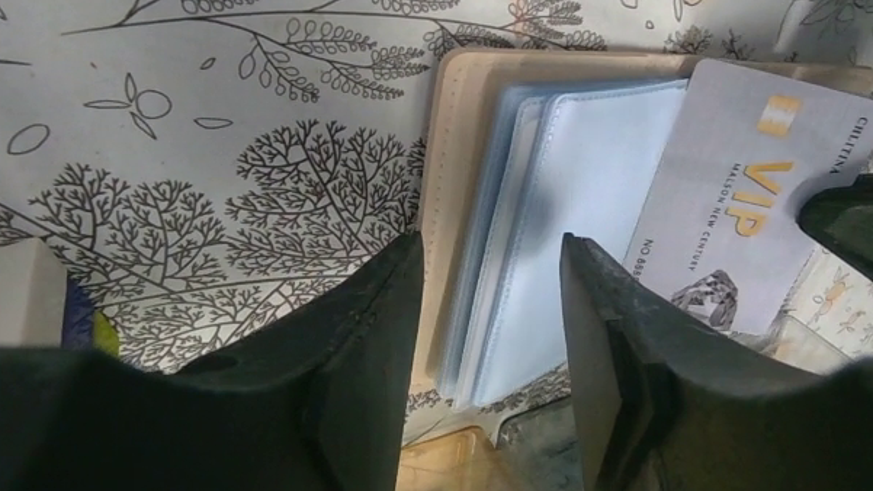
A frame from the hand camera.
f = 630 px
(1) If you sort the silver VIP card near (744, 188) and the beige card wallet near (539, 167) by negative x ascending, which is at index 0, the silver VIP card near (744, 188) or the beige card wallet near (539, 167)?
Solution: The silver VIP card.
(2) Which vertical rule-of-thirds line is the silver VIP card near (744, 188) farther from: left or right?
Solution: Left.
